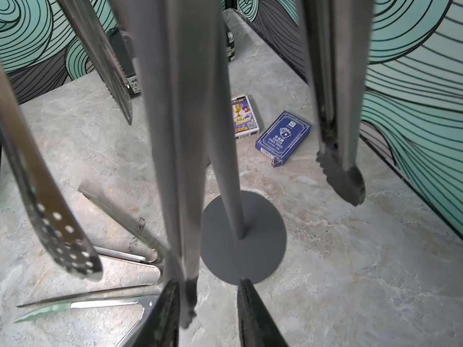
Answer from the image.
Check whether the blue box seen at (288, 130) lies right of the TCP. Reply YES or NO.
YES

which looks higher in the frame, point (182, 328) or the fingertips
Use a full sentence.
In the frame, the fingertips appear higher than point (182, 328).

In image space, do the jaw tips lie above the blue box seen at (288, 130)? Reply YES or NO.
NO.

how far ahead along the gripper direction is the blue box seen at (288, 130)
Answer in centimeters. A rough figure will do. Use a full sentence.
The approach-axis offset between the TCP and the blue box seen at (288, 130) is 34 cm.

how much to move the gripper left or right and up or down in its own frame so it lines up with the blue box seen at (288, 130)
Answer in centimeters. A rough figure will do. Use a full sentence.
In the tool frame, pointing the fingers straight at the blue box seen at (288, 130) calls for a shift of 16 cm right and 3 cm down.

